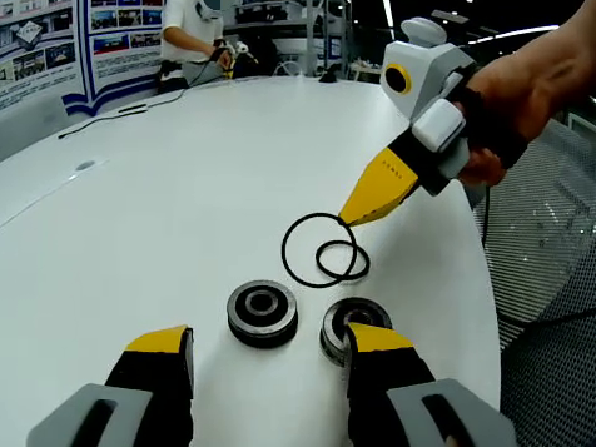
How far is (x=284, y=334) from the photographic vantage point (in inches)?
5.94

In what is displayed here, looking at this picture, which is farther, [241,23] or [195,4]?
[241,23]

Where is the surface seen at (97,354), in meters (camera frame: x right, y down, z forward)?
(-0.128, 0.091, 0.122)

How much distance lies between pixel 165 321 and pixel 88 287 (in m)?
0.085

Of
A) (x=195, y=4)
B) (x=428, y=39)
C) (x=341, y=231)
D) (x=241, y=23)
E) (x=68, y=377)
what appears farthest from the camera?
(x=241, y=23)

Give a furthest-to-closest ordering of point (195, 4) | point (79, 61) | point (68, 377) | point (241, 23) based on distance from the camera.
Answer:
1. point (241, 23)
2. point (79, 61)
3. point (195, 4)
4. point (68, 377)

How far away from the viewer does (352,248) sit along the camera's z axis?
0.227 meters

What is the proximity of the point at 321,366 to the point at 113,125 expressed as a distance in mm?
810

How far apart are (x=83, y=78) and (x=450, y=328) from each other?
2.476 m

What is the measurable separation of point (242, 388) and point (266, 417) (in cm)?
2.2

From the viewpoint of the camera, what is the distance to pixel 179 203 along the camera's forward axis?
274 millimetres

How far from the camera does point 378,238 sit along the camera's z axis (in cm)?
23.9

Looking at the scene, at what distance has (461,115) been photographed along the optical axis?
5.09 inches

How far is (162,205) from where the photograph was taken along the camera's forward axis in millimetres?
270

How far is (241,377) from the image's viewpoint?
0.132m

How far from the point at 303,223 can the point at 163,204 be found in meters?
0.159

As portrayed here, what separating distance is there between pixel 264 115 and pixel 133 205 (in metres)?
0.427

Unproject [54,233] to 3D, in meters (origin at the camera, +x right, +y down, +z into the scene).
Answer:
(-0.279, 0.018, 0.211)

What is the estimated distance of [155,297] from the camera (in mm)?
171

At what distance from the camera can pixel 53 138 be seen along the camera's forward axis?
0.572 metres

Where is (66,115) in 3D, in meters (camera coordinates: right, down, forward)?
(-0.889, -0.412, 0.676)

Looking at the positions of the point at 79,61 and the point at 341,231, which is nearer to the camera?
the point at 341,231
